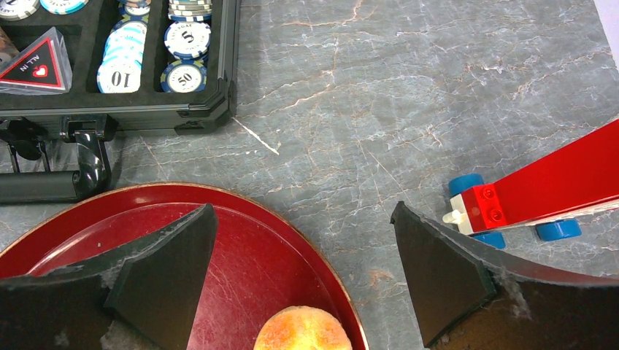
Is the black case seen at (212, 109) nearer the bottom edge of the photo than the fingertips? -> No.
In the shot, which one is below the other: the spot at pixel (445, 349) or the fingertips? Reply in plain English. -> In the shot, the spot at pixel (445, 349) is below the fingertips.
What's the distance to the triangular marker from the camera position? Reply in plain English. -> The distance from the camera to the triangular marker is 252 mm.
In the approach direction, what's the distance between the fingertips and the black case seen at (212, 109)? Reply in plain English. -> The approach depth from the fingertips to the black case is about 115 mm.
